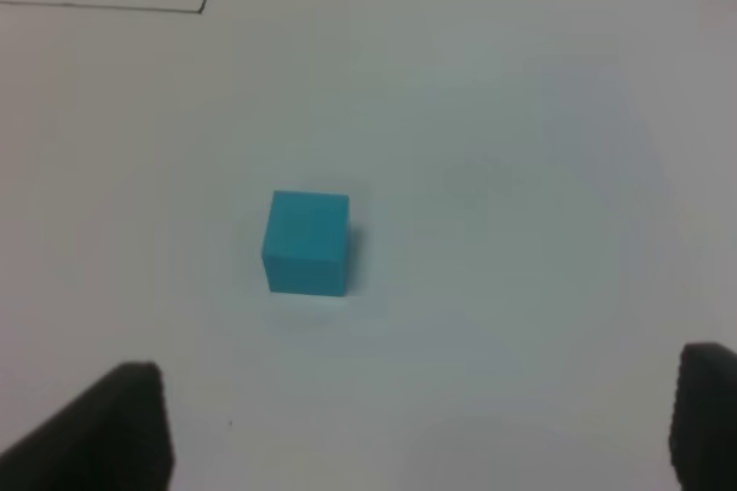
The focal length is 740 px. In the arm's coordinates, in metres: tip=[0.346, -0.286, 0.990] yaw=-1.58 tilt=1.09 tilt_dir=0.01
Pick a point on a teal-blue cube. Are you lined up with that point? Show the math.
Teal-blue cube: pixel (305, 240)
Where the gripper would land, going straight down: below the picture
Gap right in the picture: about -0.043 m
Gap up in the picture: about 0.173 m
Picture right, in the arm's axes = (cos(yaw), sin(yaw)) = (cos(-1.58), sin(-1.58)) = (-0.009, -1.000)
Picture up, in the arm's axes = (-sin(yaw), cos(yaw)) = (1.000, -0.009)
Move = gap right * picture right + gap up * picture up = -0.043 * (-0.009, -1.000) + 0.173 * (1.000, -0.009) = (0.173, 0.041) m
Target = tip + move = (0.346, -0.286) + (0.173, 0.041) = (0.519, -0.245) m
Length of the move = sqrt(0.173^2 + 0.041^2) = 0.178 m
Lined up (within 0.02 m)? 0.178 >= 0.02, so no
